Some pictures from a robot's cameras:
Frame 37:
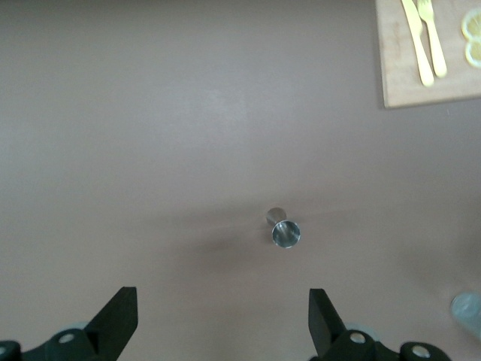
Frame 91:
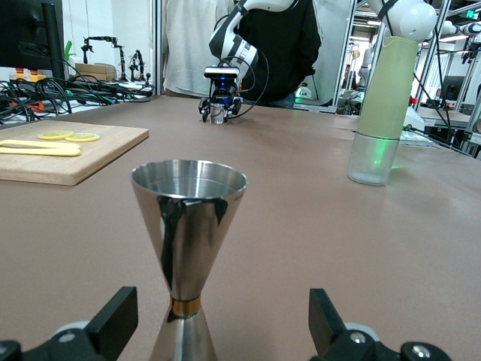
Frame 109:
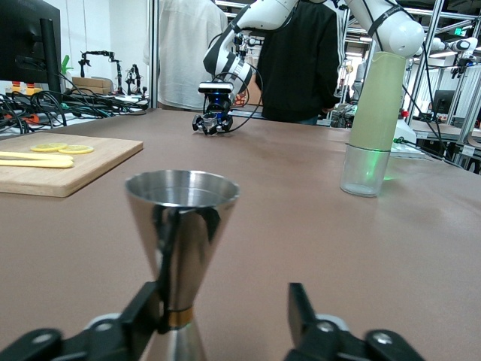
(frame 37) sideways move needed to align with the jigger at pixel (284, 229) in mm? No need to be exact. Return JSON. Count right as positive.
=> {"right_mm": 80}
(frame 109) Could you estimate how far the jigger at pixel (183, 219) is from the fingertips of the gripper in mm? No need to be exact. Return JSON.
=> {"estimate_mm": 78}
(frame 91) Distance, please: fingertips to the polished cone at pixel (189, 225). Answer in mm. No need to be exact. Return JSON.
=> {"estimate_mm": 76}
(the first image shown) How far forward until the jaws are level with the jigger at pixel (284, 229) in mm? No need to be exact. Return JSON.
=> {"estimate_mm": 334}
